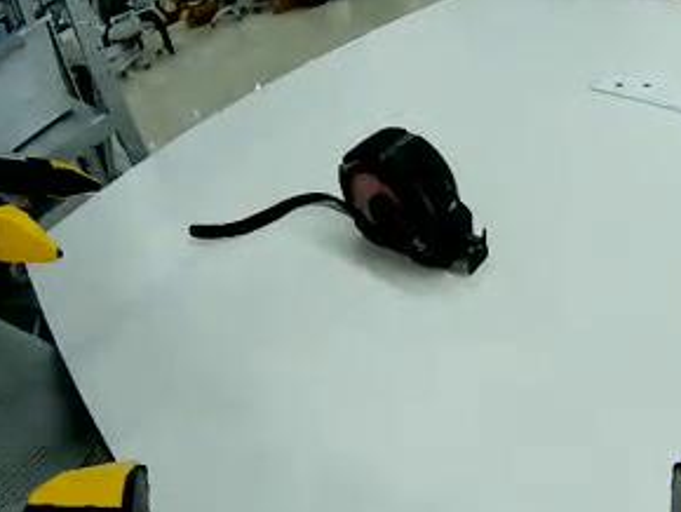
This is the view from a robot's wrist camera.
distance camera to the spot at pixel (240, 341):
13.5 inches
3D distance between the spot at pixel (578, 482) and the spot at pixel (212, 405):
8.8 inches
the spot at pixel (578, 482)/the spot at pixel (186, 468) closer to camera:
the spot at pixel (578, 482)
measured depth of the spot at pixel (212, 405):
12.1 inches
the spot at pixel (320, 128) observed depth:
22.1 inches
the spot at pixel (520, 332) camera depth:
11.3 inches
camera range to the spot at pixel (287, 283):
14.8 inches
